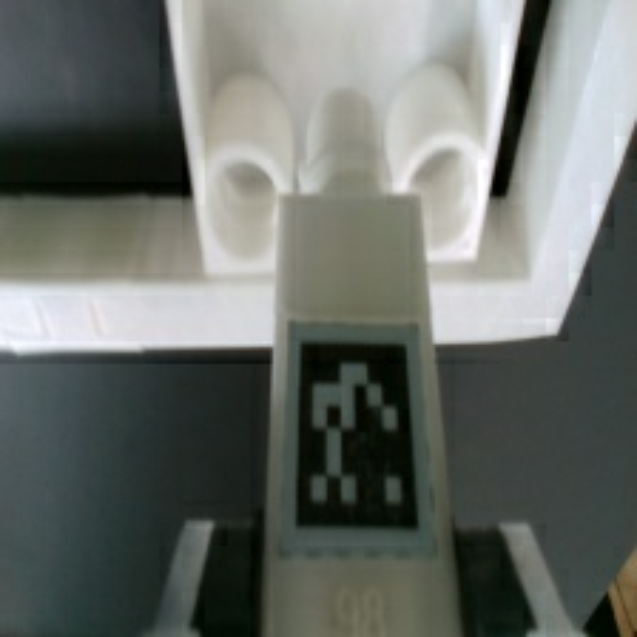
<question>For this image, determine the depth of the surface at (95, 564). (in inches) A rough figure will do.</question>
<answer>12 inches</answer>
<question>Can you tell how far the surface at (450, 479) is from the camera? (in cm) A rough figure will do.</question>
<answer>28 centimetres</answer>
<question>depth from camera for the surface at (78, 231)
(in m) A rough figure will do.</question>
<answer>0.18 metres</answer>
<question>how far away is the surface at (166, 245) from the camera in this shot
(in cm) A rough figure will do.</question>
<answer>17 centimetres</answer>
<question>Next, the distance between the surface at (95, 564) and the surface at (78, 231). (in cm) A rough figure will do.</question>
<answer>18 centimetres</answer>
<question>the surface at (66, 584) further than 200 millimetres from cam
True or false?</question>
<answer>true</answer>
